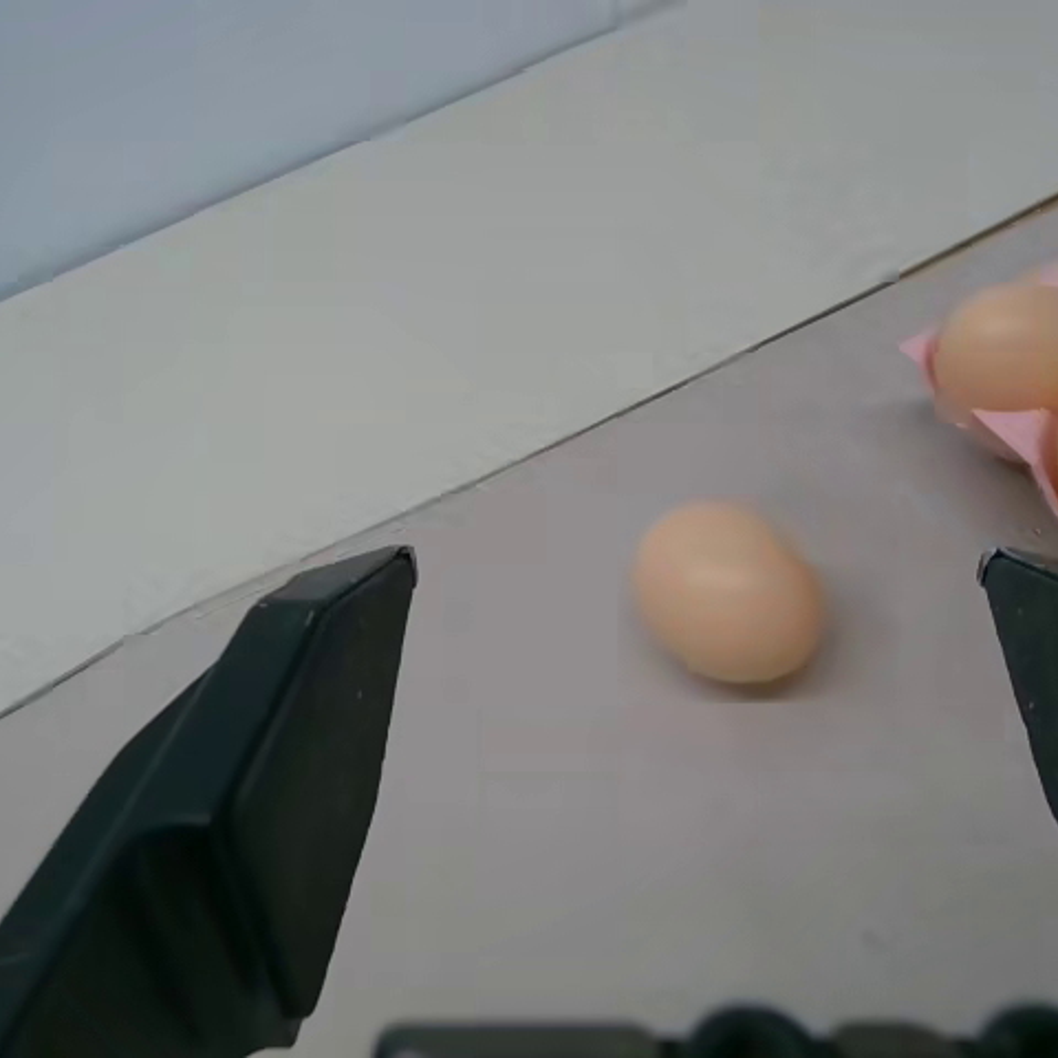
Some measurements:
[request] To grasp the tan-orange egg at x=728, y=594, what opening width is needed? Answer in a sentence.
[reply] The tan-orange egg at x=728, y=594 measures 4.3 centimetres across.
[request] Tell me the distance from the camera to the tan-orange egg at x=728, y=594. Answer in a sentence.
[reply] In this image, the depth of the tan-orange egg at x=728, y=594 is roughly 17.7 centimetres.
